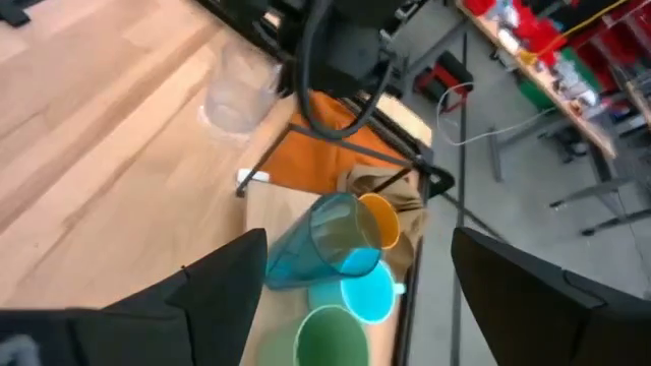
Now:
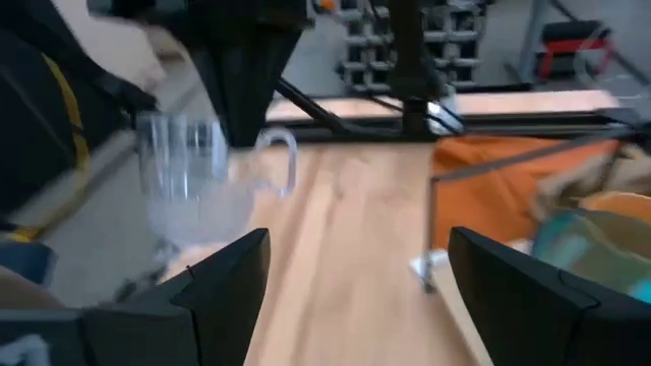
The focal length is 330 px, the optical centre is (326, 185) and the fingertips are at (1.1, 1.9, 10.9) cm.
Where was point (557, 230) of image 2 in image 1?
[339, 198]
